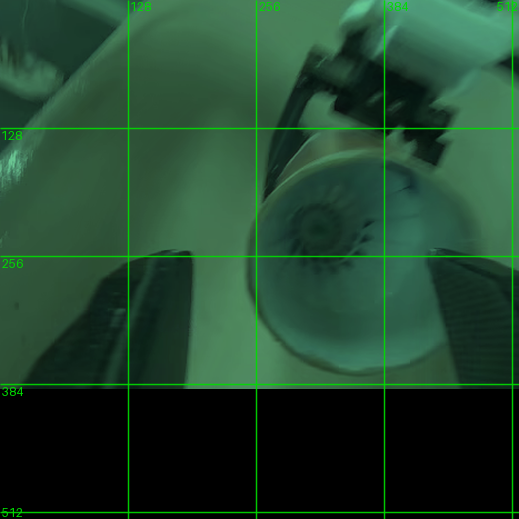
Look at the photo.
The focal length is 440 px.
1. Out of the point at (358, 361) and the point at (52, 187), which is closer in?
Closer: the point at (358, 361)
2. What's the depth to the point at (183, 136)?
It's 25.3 cm away.
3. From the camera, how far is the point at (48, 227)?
Its depth is about 19.9 cm.
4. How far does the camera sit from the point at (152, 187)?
Depth: 22.8 cm.
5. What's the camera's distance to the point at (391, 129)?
18.5 cm.
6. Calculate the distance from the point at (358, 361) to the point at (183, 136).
Just about 17.2 cm.
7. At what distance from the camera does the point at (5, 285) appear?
Around 17.9 cm.
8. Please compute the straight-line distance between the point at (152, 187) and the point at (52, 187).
roughly 4.7 cm
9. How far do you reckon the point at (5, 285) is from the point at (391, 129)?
17.5 cm
